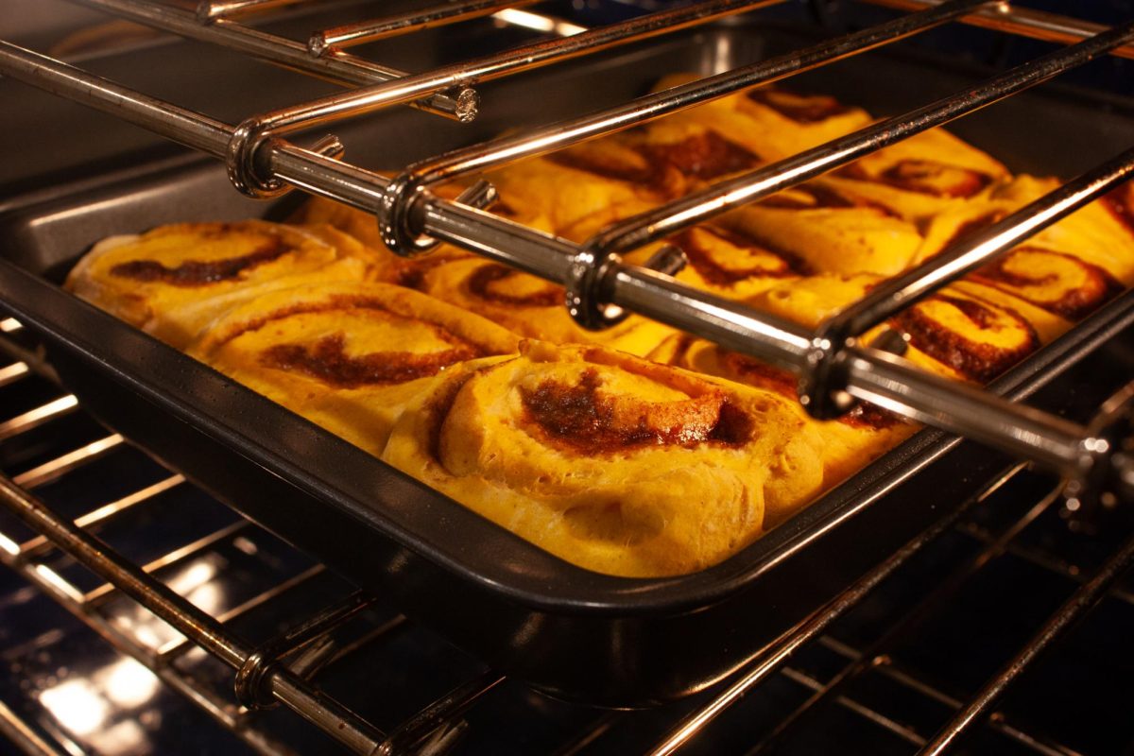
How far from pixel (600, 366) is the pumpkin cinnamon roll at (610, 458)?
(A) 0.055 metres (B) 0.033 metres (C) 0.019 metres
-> (B) 0.033 metres
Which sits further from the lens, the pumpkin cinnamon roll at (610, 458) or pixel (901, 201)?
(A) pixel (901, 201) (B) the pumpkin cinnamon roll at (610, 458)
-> (A) pixel (901, 201)
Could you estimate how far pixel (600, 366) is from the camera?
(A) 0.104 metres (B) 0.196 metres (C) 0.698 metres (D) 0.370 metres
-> (D) 0.370 metres
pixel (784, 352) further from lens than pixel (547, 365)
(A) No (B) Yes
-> (A) No
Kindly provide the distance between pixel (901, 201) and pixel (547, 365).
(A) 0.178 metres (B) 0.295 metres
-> (A) 0.178 metres
